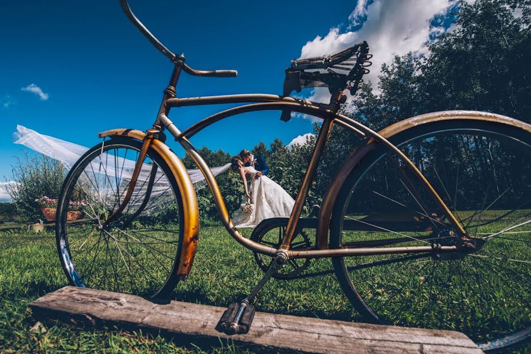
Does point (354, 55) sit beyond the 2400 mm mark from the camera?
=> No
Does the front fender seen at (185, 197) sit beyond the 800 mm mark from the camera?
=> Yes
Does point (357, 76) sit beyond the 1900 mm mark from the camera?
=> No
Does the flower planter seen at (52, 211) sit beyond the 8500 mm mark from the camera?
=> No
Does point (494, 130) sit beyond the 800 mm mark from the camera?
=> Yes
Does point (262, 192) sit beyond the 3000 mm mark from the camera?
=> Yes
